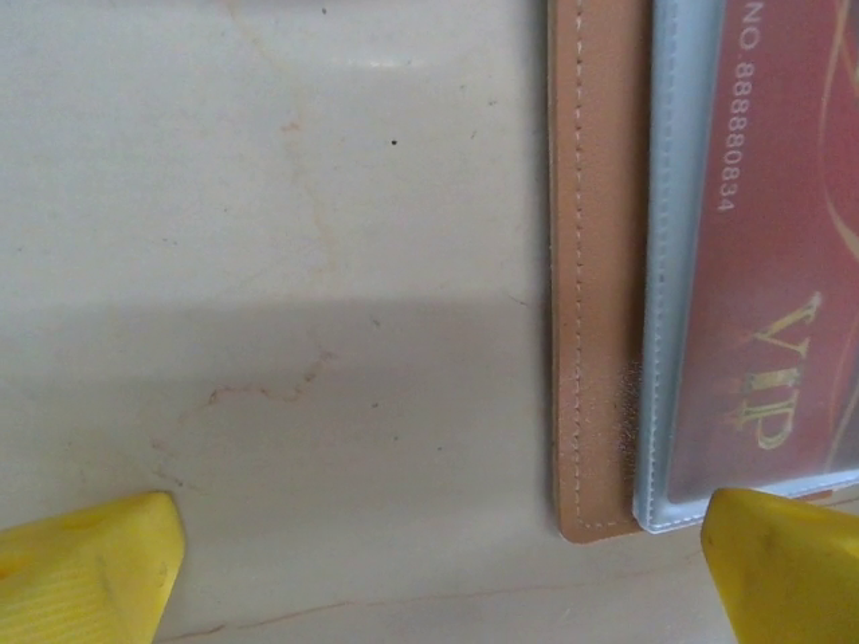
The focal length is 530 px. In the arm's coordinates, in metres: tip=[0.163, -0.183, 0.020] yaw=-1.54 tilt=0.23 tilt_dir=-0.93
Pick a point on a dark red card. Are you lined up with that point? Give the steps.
Dark red card: at (768, 409)
Spot straight below the gripper: (432, 495)
Error right in the image ≈ 0.059 m
Error up in the image ≈ 0.017 m
Image right, in the arm's axes = (cos(yaw), sin(yaw)) = (cos(-1.54), sin(-1.54)) = (0.031, -1.000)
Image up, in the arm's axes = (-sin(yaw), cos(yaw)) = (1.000, 0.031)
Move = error right · image right + error up · image up = 0.059 · (0.031, -1.000) + 0.017 · (1.000, 0.031) = (0.019, -0.058) m
Goal = tip + move = (0.163, -0.183) + (0.019, -0.058) = (0.182, -0.241) m
Distance to move = √(0.019² + (-0.058)²) = 0.061 m
Lined up (within 0.02 m)? 0.061 ≥ 0.02, so no
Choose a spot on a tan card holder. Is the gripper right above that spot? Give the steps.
Tan card holder: at (597, 39)
Spot straight below the gripper: (432, 495)
Error right in the image ≈ 0.024 m
Error up in the image ≈ 0.077 m
Image right, in the arm's axes = (cos(yaw), sin(yaw)) = (cos(-1.54), sin(-1.54)) = (0.031, -1.000)
Image up, in the arm's axes = (-sin(yaw), cos(yaw)) = (1.000, 0.031)
Move = error right · image right + error up · image up = 0.024 · (0.031, -1.000) + 0.077 · (1.000, 0.031) = (0.078, -0.022) m
Goal = tip + move = (0.163, -0.183) + (0.078, -0.022) = (0.241, -0.205) m
Distance to move = √(0.078² + (-0.022)²) = 0.081 m
Lined up (within 0.02 m)? 0.081 ≥ 0.02, so no
